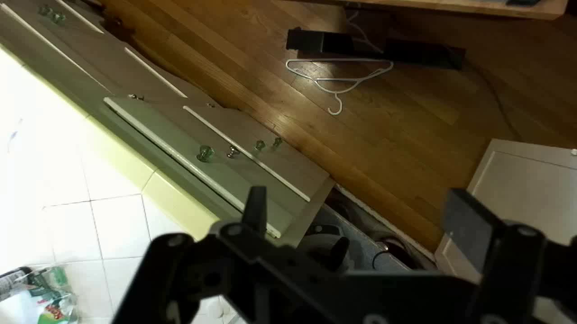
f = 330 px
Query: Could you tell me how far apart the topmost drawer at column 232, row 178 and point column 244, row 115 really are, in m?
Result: Taking depth into account, the topmost drawer at column 232, row 178 and point column 244, row 115 are 0.69 m apart.
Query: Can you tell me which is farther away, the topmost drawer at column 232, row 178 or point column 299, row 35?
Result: In terms of distance to the camera, between the topmost drawer at column 232, row 178 and point column 299, row 35 the larger belongs to point column 299, row 35.
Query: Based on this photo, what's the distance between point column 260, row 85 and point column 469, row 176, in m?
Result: Going straight from point column 260, row 85 to point column 469, row 176 covers 0.91 m.
